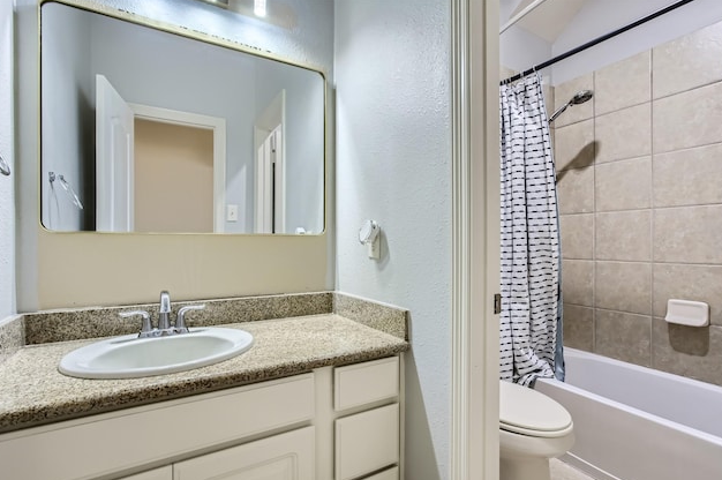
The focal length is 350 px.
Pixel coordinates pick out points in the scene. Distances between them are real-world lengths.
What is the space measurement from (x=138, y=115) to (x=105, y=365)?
830 millimetres

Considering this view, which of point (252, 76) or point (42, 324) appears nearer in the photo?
point (42, 324)

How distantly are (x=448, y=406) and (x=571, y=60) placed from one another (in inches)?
98.1

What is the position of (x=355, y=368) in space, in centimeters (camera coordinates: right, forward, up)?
(-1, 102, -37)

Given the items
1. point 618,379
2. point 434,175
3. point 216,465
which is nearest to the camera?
point 216,465

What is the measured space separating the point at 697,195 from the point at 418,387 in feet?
6.13

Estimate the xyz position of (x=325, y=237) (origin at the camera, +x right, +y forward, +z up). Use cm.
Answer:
(-16, 156, 1)

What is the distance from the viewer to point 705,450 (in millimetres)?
1289

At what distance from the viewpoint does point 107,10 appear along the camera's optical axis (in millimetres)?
1188

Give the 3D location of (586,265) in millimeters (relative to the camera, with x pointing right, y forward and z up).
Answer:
(1493, 2327, -172)

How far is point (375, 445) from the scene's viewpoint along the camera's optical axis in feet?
3.46

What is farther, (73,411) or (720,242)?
(720,242)

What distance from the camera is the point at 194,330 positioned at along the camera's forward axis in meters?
1.18

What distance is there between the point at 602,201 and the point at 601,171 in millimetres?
191

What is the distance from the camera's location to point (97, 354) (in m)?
0.95

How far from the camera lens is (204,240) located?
132 centimetres

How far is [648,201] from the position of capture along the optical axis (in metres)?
2.02

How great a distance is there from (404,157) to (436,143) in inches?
5.9

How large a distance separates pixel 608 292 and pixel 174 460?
244 cm

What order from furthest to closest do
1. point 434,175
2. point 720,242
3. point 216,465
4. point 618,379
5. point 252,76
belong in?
point 618,379 > point 720,242 > point 252,76 > point 434,175 > point 216,465

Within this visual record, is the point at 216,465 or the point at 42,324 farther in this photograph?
the point at 42,324

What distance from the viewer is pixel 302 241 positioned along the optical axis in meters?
1.52

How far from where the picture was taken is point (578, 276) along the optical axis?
7.79 ft
